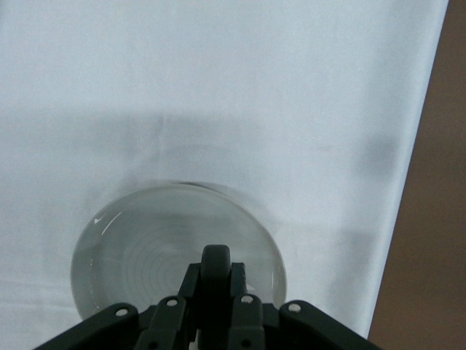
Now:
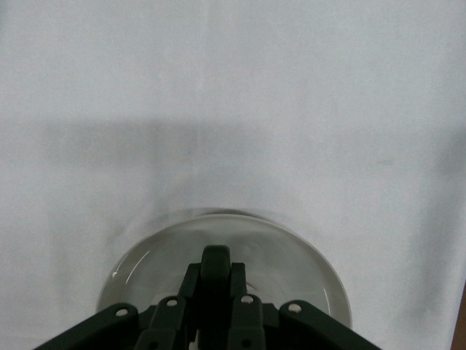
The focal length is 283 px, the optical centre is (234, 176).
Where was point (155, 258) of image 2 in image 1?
[124, 220]
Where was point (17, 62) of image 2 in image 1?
[13, 47]
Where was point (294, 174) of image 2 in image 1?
[244, 155]
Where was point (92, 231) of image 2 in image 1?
[73, 195]
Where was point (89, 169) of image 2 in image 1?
[72, 141]
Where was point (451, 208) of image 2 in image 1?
[379, 192]
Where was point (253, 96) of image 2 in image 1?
[211, 86]
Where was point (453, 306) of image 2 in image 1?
[379, 276]
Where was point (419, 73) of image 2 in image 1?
[353, 73]
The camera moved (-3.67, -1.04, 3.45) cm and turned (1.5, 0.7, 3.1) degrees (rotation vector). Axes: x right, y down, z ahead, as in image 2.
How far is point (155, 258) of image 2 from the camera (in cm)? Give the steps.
In image 1: (124, 220)
Lens distortion: small
With the camera's turn undone = (124, 220) rotated by (-1.5, -0.7, -3.1) degrees = (122, 234)
Parallax in x = 122 − 155 = -33 px
Pixels from centre = 122 − 234 = -112 px
Depth = (focal length × move right − pixels from centre × move ahead) / parallax = (283 × (-3.67) − (-112) × 3.45) / (-33) = (-1038.61 − (-386.4)) / (-33) = -652.21 / (-33) = 19.8 cm
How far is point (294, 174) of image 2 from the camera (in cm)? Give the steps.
In image 1: (244, 155)
Lens distortion: small
With the camera's turn undone = (244, 155) rotated by (-1.5, -0.7, -3.1) degrees = (240, 162)
Parallax in x = 240 − 294 = -54 px
Pixels from centre = 240 − 234 = 6 px
Depth = (focal length × move right − pixels from centre × move ahead) / parallax = (283 × (-3.67) − 6 × 3.45) / (-54) = (-1038.61 − 20.7) / (-54) = -1059.31 / (-54) = 19.6 cm
